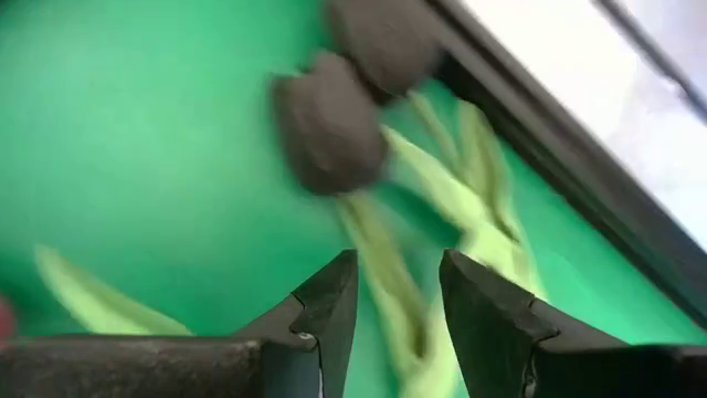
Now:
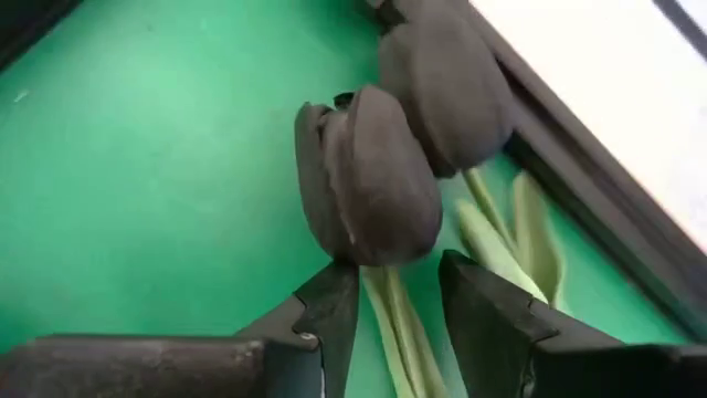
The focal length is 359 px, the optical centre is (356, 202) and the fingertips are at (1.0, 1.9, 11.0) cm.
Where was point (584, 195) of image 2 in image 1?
[521, 117]
